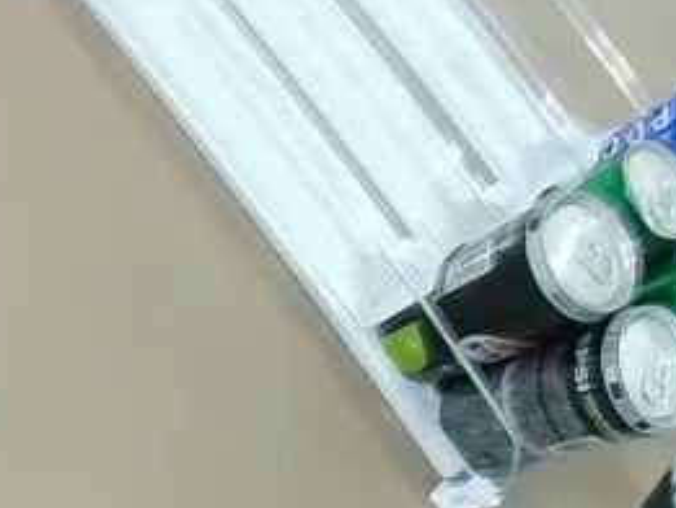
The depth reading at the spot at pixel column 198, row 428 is 44.0 centimeters.
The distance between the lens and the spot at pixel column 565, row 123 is 62.2 centimeters.
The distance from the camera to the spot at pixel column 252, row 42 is 52.4 centimeters.
